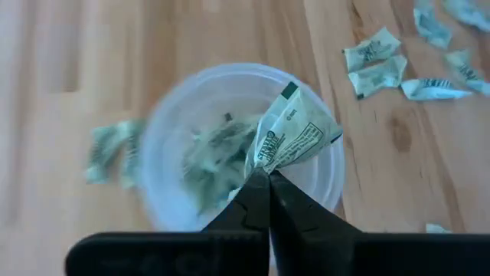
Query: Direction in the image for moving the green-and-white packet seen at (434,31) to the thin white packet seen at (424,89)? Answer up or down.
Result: down
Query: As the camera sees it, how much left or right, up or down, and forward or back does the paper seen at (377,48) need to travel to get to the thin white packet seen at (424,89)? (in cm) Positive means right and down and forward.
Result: (3.7, 4.2, -1.4)
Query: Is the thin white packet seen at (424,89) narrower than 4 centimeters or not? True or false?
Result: True.
